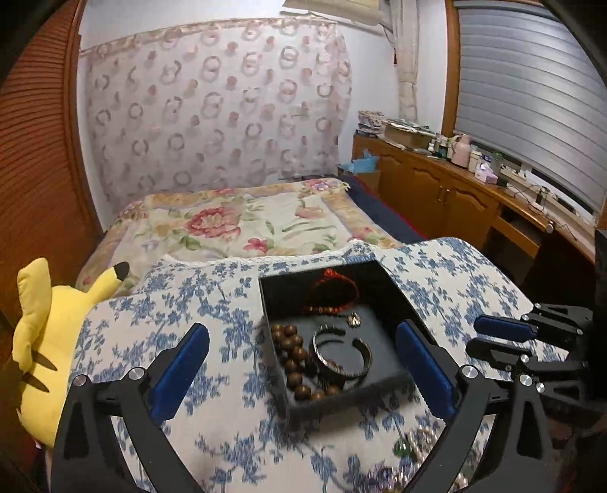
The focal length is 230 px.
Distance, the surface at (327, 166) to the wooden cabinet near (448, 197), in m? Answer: 1.198
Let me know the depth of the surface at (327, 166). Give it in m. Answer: 2.094
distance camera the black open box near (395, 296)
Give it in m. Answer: 0.218
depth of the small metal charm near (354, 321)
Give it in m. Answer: 0.246
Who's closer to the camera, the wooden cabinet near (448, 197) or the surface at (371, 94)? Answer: wooden cabinet near (448, 197)
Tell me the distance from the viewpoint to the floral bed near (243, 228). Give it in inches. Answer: 37.5
